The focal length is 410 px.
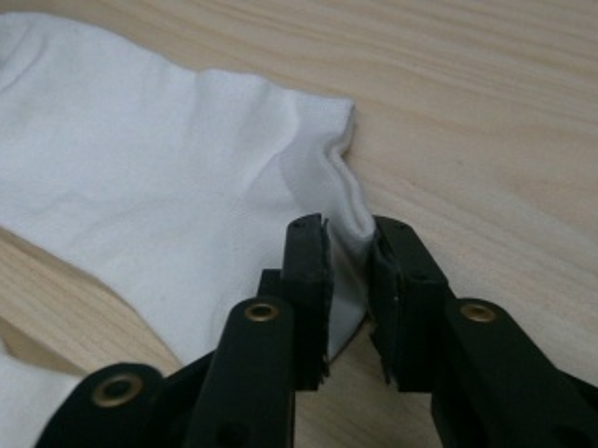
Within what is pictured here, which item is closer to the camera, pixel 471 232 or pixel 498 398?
pixel 498 398

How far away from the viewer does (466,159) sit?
4.91 inches

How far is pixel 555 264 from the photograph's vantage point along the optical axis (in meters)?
0.108

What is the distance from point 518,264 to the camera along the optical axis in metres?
0.109

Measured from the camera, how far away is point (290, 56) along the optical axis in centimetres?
15.2

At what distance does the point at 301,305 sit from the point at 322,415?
0.043m

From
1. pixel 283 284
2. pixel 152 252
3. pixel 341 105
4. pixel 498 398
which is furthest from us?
pixel 341 105

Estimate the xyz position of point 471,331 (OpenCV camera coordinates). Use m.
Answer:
(0.027, 0.017, 0.063)

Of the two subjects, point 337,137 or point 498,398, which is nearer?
point 498,398

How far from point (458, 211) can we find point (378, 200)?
2.4 cm

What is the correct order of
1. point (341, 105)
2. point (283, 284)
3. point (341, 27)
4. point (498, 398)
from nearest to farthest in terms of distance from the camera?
point (498, 398) < point (283, 284) < point (341, 105) < point (341, 27)

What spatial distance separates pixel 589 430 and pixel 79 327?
0.121 meters

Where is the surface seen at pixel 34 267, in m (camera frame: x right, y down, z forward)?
(-0.082, 0.014, 0.128)

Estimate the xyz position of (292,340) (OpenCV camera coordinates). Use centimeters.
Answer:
(-0.1, 1.8, 6.2)

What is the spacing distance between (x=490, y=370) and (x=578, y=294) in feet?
0.225

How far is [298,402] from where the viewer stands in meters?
0.102

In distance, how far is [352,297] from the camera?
91 millimetres

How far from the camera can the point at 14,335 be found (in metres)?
0.120

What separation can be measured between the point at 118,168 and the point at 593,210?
0.463 feet

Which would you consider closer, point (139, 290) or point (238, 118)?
point (139, 290)

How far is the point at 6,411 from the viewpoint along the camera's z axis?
104mm

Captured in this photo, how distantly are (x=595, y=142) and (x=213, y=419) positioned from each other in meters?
0.134

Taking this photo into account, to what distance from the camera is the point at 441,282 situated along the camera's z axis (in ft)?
0.229
